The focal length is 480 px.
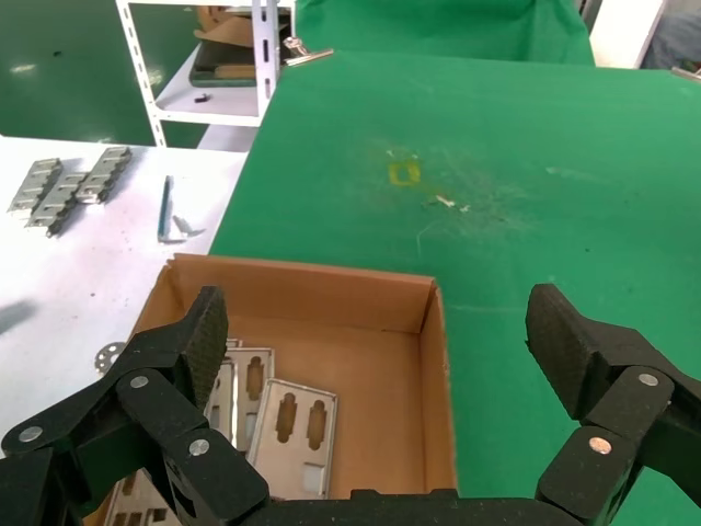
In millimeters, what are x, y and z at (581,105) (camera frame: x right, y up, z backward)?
(292, 199, -606)

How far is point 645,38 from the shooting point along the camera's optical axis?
1567 mm

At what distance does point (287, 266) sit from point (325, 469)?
129mm

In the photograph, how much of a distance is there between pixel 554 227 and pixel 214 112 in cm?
125.3

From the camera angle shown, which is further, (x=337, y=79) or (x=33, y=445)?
(x=337, y=79)

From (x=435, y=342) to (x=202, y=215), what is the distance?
15.94 inches

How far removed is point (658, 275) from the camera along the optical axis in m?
0.401

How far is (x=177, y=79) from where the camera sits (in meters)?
1.604

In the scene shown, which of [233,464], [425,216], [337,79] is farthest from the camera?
[337,79]

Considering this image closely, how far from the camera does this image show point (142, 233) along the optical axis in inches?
22.66

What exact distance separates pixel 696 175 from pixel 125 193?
68.1 centimetres

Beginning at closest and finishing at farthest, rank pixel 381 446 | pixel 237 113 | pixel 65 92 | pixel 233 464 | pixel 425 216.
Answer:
pixel 233 464, pixel 381 446, pixel 425 216, pixel 237 113, pixel 65 92

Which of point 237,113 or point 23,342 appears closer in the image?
point 23,342

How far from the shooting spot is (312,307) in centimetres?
33.9

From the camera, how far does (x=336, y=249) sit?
40.6cm

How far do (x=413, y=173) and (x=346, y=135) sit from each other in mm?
98

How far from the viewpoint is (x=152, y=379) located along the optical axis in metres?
0.106

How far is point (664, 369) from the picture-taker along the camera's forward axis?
0.110 meters

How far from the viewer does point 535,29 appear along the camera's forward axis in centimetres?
109.7

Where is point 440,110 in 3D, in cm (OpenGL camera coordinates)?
(11.0, 18.7, -58.6)

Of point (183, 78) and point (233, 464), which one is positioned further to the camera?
point (183, 78)

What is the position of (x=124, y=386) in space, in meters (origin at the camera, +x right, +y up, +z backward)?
(-0.050, -0.027, -0.105)

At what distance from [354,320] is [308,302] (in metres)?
0.036
